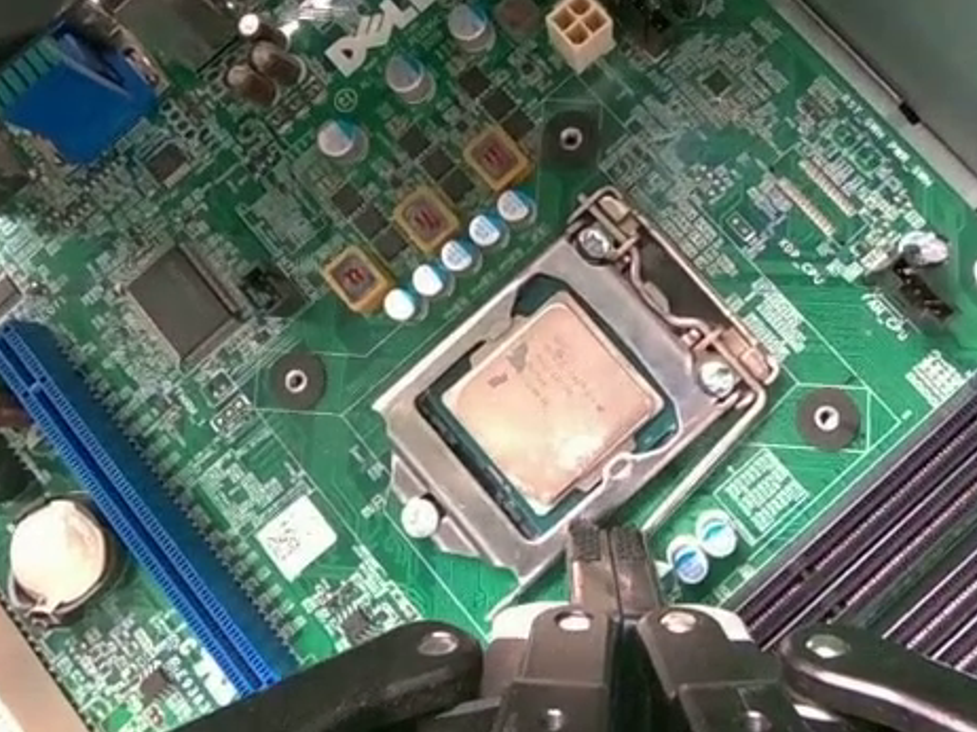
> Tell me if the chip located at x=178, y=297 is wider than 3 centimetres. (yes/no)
no
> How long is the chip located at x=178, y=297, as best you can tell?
2.1 centimetres
